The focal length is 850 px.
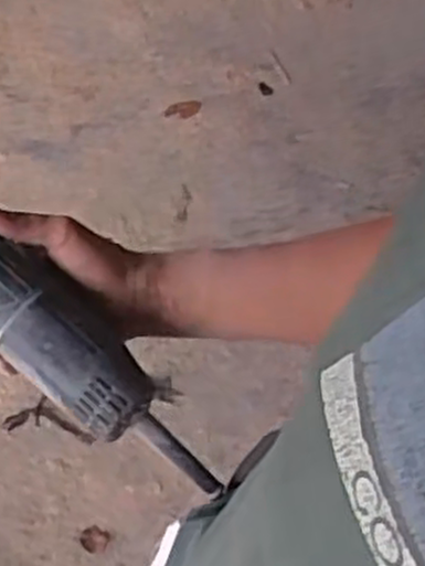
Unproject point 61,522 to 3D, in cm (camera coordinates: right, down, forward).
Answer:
(-28.6, 44.5, 161.9)

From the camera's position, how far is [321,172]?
2.177 m

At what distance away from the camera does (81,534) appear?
1610 mm

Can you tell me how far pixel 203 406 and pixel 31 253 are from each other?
3.984ft

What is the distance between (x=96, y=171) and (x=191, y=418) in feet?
2.339

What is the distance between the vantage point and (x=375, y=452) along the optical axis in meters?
0.293

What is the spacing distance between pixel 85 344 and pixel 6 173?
162.9cm

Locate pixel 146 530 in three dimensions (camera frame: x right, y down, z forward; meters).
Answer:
(-0.127, 0.454, 1.625)

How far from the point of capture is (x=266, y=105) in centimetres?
232.0

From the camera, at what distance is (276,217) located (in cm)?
210.9

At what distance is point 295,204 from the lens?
2.133 metres

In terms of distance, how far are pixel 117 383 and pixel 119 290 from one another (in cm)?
7.1

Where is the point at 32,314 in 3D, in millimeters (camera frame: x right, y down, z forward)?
(-118, 21, 554)

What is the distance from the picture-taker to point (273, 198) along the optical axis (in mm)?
2129

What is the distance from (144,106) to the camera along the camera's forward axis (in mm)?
2294

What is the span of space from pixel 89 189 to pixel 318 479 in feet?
6.016

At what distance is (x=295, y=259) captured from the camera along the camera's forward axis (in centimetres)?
59.0
